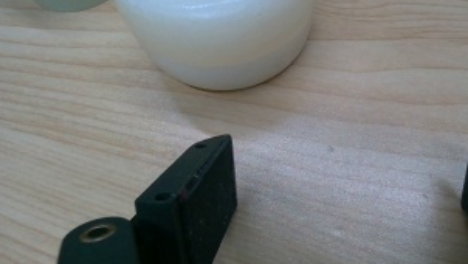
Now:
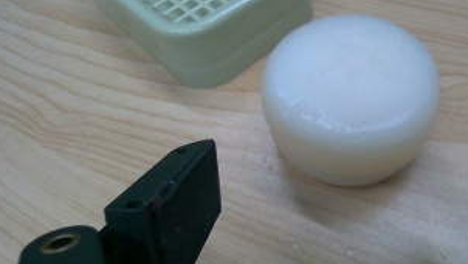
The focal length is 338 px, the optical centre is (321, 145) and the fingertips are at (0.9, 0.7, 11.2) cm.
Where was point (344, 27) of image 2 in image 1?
out of view
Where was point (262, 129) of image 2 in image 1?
[136, 46]
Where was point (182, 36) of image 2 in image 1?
out of view
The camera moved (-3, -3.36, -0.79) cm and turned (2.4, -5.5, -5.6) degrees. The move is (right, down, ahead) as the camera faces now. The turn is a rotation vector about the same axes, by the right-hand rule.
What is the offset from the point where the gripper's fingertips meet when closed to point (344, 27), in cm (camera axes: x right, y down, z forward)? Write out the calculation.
In image 1: out of view, so can't triangulate
Estimated depth ≈ 12.7 cm
Right of the camera = (x - centre x) * depth / focal length = (344 - 321) * 12.7 / 338 = 0.9 cm
Down from the camera = (y - centre y) * depth / focal length = (27 - 145) * 12.7 / 338 = -4.4 cm
From the fingertips = (right, down, depth) - fingertips = (0.9, -4.4, 12.7) - (0.9, 0.7, 11.2) = (0.0, -5.1, 1.5) cm
Between the fingers? no
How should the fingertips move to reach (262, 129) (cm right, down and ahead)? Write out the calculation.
In image 1: (136, 46)
Lens distortion: small
With the camera's turn undone = (136, 46) rotated by (-2.4, 5.5, 5.6) degrees = (187, 50)
Parallax in y = 50 - 129 = -79 px
Pixels from centre = 50 - 145 = -95 px
Depth = (focal length * move down - pixels from centre * move ahead) / parallax = (338 * (-3.36) - (-95) * (-0.79)) / (-79) = (-1135.68 - 75.05) / (-79) = -1210.73 / (-79) = 15.3 cm
Right of the camera = (x - centre x) * depth / focal length = (262 - 321) * 15.3 / 338 = -2.7 cm
Down from the camera = (y - centre y) * depth / focal length = (129 - 145) * 15.3 / 338 = -0.7 cm
From the fingertips = (right, down, depth) - fingertips = (-2.7, -0.7, 15.3) - (0.9, 0.7, 11.2) = (-3.6, -1.4, 4.1) cm
Between the fingers? no
